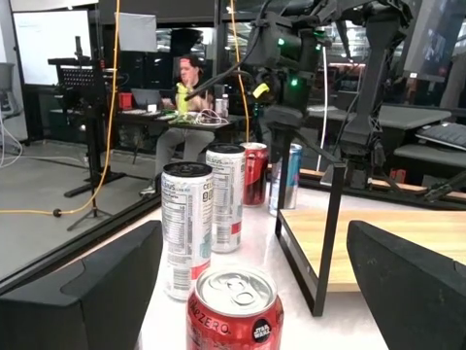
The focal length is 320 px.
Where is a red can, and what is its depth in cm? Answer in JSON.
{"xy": [236, 311], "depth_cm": 20.8}
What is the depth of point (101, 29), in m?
3.620
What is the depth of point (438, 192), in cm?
66.7
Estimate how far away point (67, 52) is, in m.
4.074
